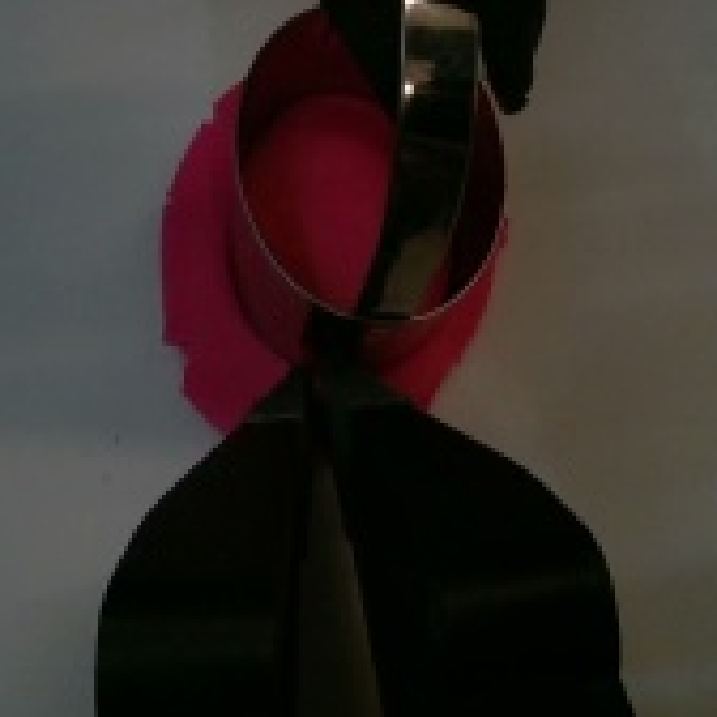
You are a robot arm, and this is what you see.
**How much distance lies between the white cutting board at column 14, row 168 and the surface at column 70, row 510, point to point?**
0.080 m.

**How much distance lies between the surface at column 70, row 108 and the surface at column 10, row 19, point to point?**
0.039 m.

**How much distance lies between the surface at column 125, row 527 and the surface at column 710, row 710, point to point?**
0.123 m.

